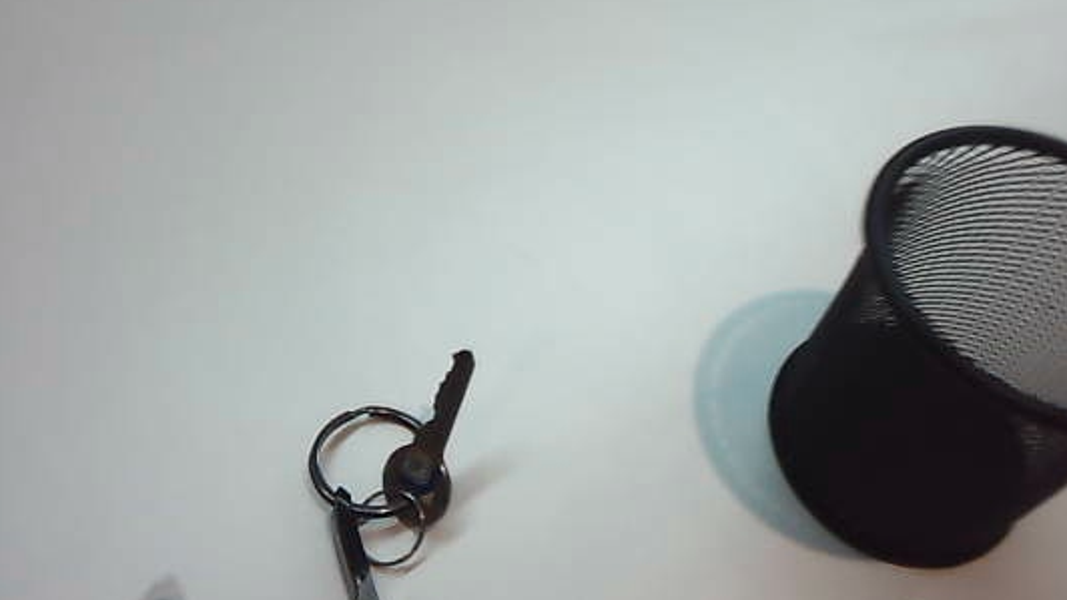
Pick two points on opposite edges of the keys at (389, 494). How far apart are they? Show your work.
Physical span ≈ 3.9 cm
Edges: (312, 480), (448, 505)
Span in pixels = √((448 - 312)² + (505 - 480)²) = 138 px
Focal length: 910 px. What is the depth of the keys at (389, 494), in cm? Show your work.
Depth = focal length × physical span / span in pixels = 910 × 3.9 / 138 = 25.7 cm
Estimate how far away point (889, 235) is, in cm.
21.3
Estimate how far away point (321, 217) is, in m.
0.310
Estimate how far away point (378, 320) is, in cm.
29.1
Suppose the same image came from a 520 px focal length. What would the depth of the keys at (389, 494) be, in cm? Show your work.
Depth = focal length × physical span / span in pixels = 520 × 3.9 / 138 = 14.7 cm
